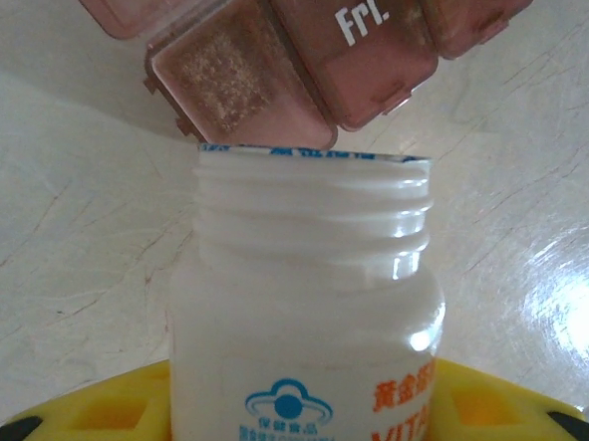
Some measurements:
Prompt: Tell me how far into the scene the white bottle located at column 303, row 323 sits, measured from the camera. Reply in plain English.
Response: The range from the camera to the white bottle located at column 303, row 323 is 5.1 cm.

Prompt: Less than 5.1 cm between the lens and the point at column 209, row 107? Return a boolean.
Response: False

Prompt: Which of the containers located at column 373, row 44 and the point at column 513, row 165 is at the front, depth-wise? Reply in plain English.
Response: Of the point at column 513, row 165 and the containers located at column 373, row 44, the one nearer the lens is the containers located at column 373, row 44.

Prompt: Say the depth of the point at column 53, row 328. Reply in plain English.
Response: Measured from the camera, the point at column 53, row 328 is 10.8 cm away.

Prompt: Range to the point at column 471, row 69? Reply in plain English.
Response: The camera sees the point at column 471, row 69 at a depth of 11.9 cm.

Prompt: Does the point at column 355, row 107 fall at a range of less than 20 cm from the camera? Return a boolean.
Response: True

